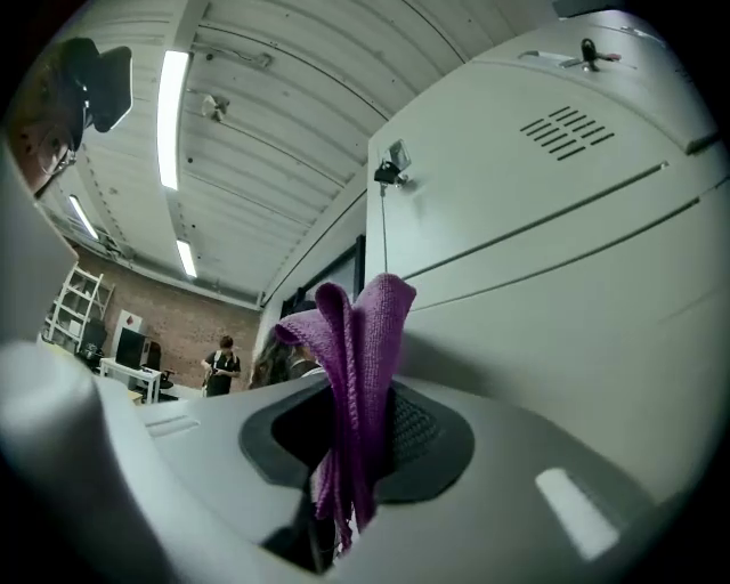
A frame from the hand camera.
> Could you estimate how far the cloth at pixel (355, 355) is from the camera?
approximately 9 cm
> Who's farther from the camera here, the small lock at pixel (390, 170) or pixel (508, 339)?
the small lock at pixel (390, 170)
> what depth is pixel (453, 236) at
approximately 13 cm
